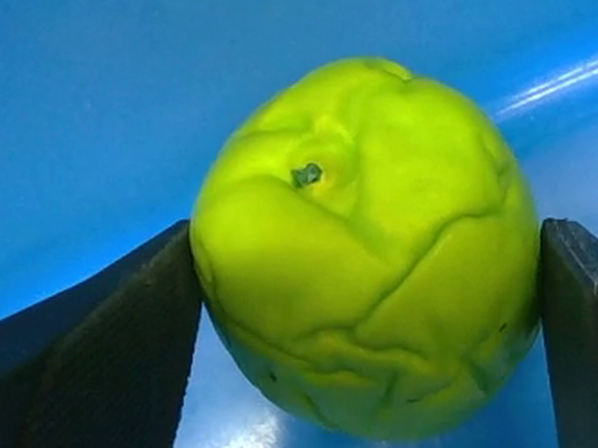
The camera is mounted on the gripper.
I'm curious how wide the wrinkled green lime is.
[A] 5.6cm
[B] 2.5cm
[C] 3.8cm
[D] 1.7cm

A

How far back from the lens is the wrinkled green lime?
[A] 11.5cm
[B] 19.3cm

A

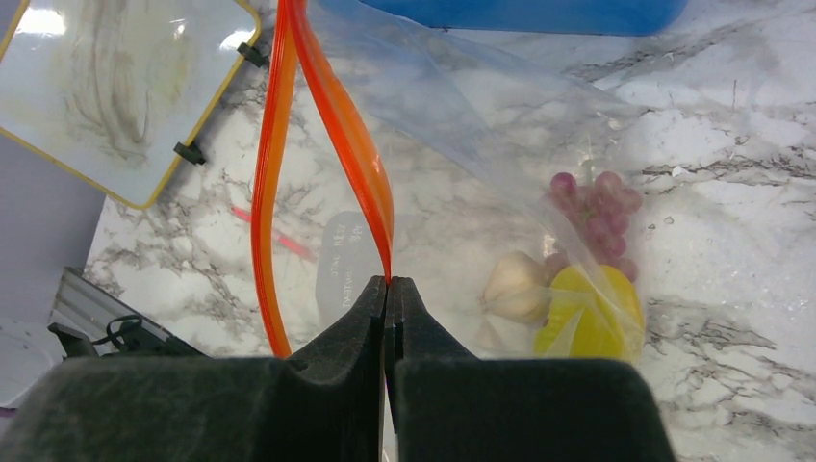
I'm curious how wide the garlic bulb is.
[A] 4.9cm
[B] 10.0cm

A

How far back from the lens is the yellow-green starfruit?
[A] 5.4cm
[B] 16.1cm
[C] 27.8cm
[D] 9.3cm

C

